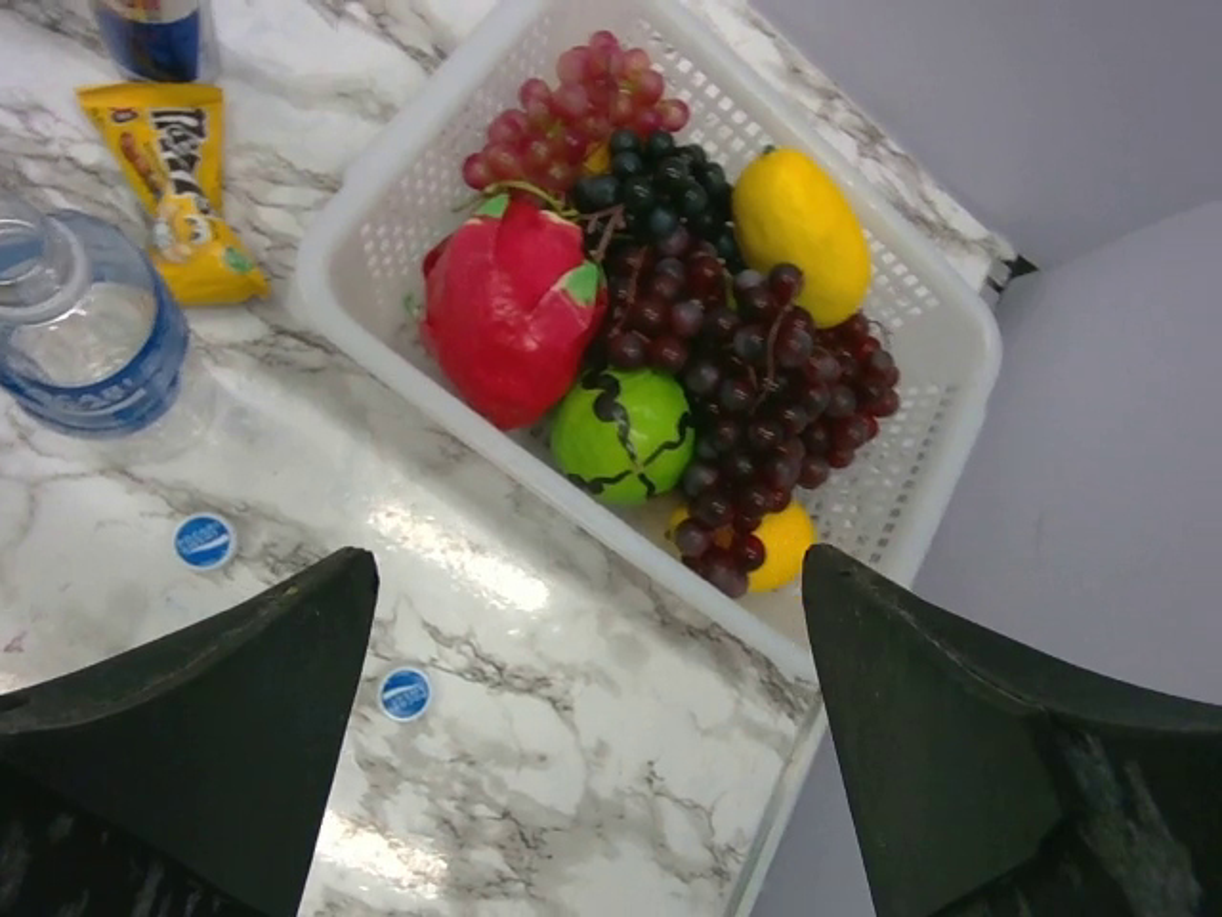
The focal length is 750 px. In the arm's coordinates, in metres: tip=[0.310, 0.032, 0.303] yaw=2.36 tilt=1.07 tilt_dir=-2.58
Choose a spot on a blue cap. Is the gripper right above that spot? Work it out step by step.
Blue cap: at (405, 696)
Spot straight below the gripper: (404, 572)
Gap right in the image: about 0.003 m
Gap up in the image: about -0.066 m
Image right, in the arm's axes = (cos(yaw), sin(yaw)) = (cos(2.36), sin(2.36)) = (-0.710, 0.704)
Image up, in the arm's axes = (-sin(yaw), cos(yaw)) = (-0.704, -0.710)
Move = gap right * image right + gap up * image up = 0.003 * (-0.710, 0.704) + (-0.066) * (-0.704, -0.710) = (0.044, 0.049) m
Target = tip + move = (0.310, 0.032) + (0.044, 0.049) = (0.354, 0.081) m
Distance to move = sqrt(0.044^2 + 0.049^2) = 0.066 m
Lined up (within 0.02 m)? 0.066 >= 0.02, so no
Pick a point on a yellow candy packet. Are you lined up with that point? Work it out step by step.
Yellow candy packet: at (163, 132)
Spot straight below the gripper: (404, 572)
Gap right in the image: about -0.129 m
Gap up in the image: about 0.213 m
Image right, in the arm's axes = (cos(yaw), sin(yaw)) = (cos(2.36), sin(2.36)) = (-0.710, 0.704)
Image up, in the arm's axes = (-sin(yaw), cos(yaw)) = (-0.704, -0.710)
Move = gap right * image right + gap up * image up = -0.129 * (-0.710, 0.704) + 0.213 * (-0.704, -0.710) = (-0.058, -0.242) m
Target = tip + move = (0.310, 0.032) + (-0.058, -0.242) = (0.252, -0.210) m
Distance to move = sqrt((-0.058)^2 + (-0.242)^2) = 0.249 m
Lined up (within 0.02 m)? 0.249 >= 0.02, so no
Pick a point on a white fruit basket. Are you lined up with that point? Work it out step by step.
White fruit basket: at (881, 507)
Spot straight below the gripper: (404, 572)
Gap right in the image: about 0.267 m
Gap up in the image: about 0.037 m
Image right, in the arm's axes = (cos(yaw), sin(yaw)) = (cos(2.36), sin(2.36)) = (-0.710, 0.704)
Image up, in the arm's axes = (-sin(yaw), cos(yaw)) = (-0.704, -0.710)
Move = gap right * image right + gap up * image up = 0.267 * (-0.710, 0.704) + 0.037 * (-0.704, -0.710) = (-0.216, 0.162) m
Target = tip + move = (0.310, 0.032) + (-0.216, 0.162) = (0.094, 0.194) m
Distance to move = sqrt((-0.216)^2 + 0.162^2) = 0.270 m
Lined up (within 0.02 m)? 0.270 >= 0.02, so no
